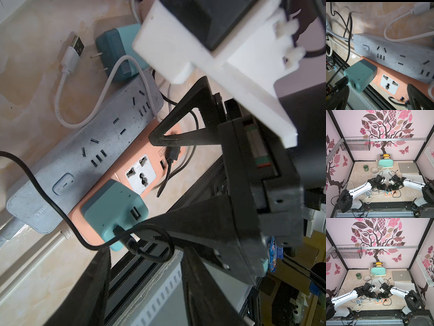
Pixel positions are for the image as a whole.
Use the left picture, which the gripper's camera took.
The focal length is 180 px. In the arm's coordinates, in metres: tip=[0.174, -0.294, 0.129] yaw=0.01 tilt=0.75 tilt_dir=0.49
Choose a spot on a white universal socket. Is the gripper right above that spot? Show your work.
White universal socket: pixel (140, 172)
Going straight down, the gripper lands at: (89, 214)
Error right in the image ≈ 0.067 m
Error up in the image ≈ 0.018 m
Image right, in the arm's axes = (cos(yaw), sin(yaw)) = (cos(0.01), sin(0.01)) = (1.000, 0.010)
Image up, in the arm's axes = (-sin(yaw), cos(yaw)) = (-0.010, 1.000)
Move = error right × image right + error up × image up = 0.067 × (1.000, 0.010) + 0.018 × (-0.010, 1.000) = (0.067, 0.019) m
Goal = tip + move = (0.174, -0.294) + (0.067, 0.019) = (0.241, -0.275) m
Length of the move = √(0.067² + 0.019²) = 0.070 m
Lined up (within 0.02 m)? 0.070 ≥ 0.02, so no
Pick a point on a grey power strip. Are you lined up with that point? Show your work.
Grey power strip: pixel (95, 141)
Going straight down, the gripper lands at: (89, 214)
Error right in the image ≈ 0.018 m
Error up in the image ≈ 0.053 m
Image right, in the arm's axes = (cos(yaw), sin(yaw)) = (cos(0.01), sin(0.01)) = (1.000, 0.010)
Image up, in the arm's axes = (-sin(yaw), cos(yaw)) = (-0.010, 1.000)
Move = error right × image right + error up × image up = 0.018 × (1.000, 0.010) + 0.053 × (-0.010, 1.000) = (0.017, 0.053) m
Goal = tip + move = (0.174, -0.294) + (0.017, 0.053) = (0.191, -0.241) m
Length of the move = √(0.017² + 0.053²) = 0.056 m
Lined up (within 0.02 m)? 0.056 ≥ 0.02, so no
